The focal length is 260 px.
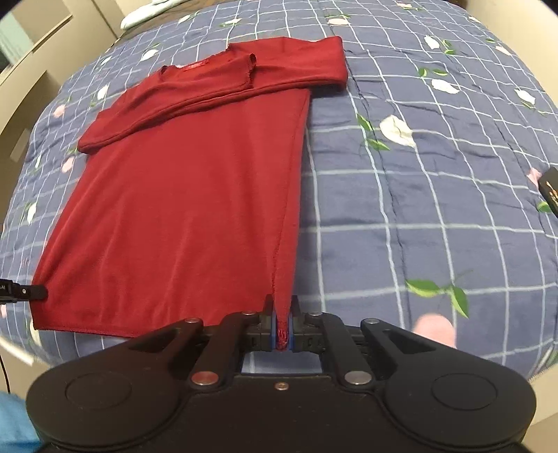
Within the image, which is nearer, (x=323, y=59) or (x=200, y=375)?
(x=200, y=375)

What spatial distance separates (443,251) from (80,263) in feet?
1.297

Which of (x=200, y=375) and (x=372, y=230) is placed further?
(x=372, y=230)

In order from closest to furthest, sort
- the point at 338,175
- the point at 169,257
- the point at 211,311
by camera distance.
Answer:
the point at 211,311 < the point at 169,257 < the point at 338,175

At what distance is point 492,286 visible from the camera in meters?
0.197

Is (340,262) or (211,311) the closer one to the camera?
(211,311)

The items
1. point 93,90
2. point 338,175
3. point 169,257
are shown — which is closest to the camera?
point 169,257

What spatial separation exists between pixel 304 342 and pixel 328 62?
0.379 m

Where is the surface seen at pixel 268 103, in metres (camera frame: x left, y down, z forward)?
(0.018, -0.176, 0.302)

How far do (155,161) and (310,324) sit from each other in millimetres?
287

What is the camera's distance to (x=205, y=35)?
1.539 feet

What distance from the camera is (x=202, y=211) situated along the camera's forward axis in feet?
0.803

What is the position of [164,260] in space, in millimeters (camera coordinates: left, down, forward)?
(114, 20, 233)

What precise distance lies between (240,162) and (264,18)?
1.596ft

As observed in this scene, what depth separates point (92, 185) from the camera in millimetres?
271

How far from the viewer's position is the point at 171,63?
17.98 inches

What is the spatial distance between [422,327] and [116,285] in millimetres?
303

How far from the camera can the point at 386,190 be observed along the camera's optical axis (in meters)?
0.260

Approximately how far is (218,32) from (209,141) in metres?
0.427

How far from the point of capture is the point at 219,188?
0.254m

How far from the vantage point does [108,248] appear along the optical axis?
24.3cm

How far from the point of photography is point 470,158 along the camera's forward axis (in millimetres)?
254

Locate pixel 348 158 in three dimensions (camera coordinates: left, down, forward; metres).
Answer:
(-0.076, -0.093, 0.280)
